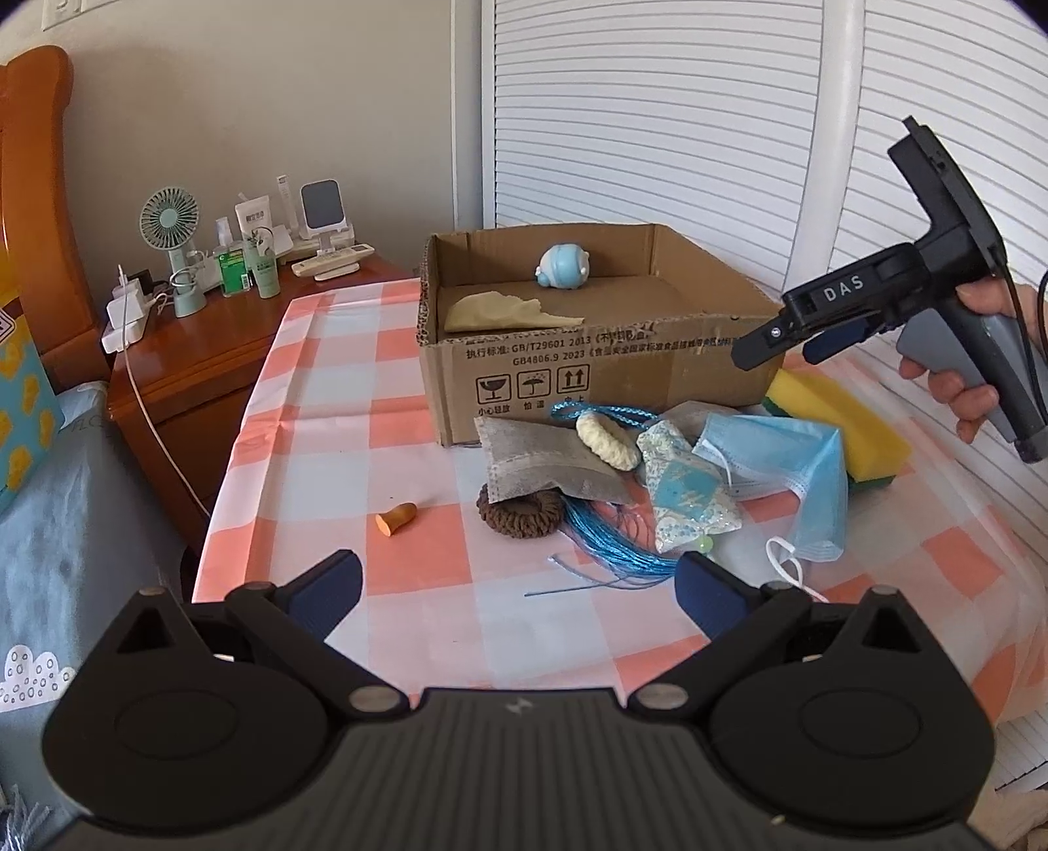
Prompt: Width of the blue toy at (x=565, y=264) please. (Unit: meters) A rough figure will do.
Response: Looks like 0.05 meters.

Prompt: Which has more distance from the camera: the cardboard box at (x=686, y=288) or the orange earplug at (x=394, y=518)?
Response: The cardboard box is deeper.

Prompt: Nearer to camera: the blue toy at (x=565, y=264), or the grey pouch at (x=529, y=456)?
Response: The grey pouch is nearer the lens.

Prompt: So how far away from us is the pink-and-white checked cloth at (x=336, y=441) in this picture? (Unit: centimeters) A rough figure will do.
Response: It's 31 centimeters away.

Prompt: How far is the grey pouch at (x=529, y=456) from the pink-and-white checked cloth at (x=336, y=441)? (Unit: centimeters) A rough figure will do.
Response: Roughly 14 centimeters.

